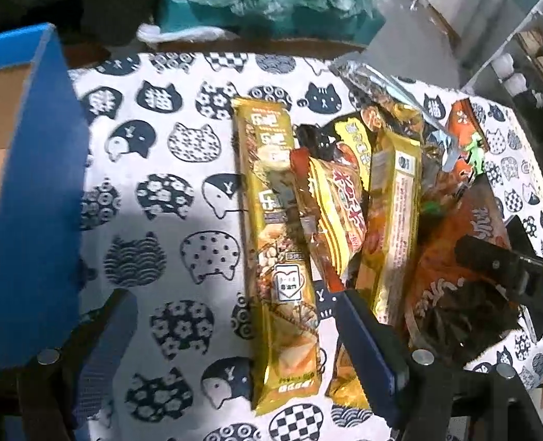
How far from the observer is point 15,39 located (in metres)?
0.102

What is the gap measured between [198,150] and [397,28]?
52.10 inches

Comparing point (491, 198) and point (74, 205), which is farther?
point (491, 198)

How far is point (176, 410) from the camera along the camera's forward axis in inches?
6.37

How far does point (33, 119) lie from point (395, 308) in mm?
240

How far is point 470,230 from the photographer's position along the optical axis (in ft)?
0.615

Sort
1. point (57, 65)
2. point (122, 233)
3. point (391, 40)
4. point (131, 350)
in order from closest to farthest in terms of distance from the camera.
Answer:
point (57, 65) → point (131, 350) → point (122, 233) → point (391, 40)

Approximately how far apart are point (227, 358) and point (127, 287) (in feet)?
0.255

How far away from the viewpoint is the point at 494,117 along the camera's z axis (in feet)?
1.173

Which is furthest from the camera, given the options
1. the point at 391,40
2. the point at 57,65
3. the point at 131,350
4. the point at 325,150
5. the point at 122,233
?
the point at 391,40

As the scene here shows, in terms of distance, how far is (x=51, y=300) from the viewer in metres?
0.124

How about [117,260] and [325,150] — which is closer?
[117,260]

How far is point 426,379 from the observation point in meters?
0.067

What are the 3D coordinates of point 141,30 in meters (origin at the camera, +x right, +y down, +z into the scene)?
(-0.160, -0.243, 0.326)

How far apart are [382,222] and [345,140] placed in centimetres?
7.5

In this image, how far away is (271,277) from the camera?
7.47 inches

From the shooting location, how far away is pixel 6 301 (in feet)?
0.261

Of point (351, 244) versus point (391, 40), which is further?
point (391, 40)

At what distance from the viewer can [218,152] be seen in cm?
23.7

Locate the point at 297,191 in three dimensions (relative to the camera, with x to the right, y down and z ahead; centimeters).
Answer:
(1.5, -1.7, 18.1)

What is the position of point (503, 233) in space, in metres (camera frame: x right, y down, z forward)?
(0.164, 0.011, 0.178)

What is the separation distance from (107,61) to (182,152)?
0.111 m

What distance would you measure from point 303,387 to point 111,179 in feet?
0.610
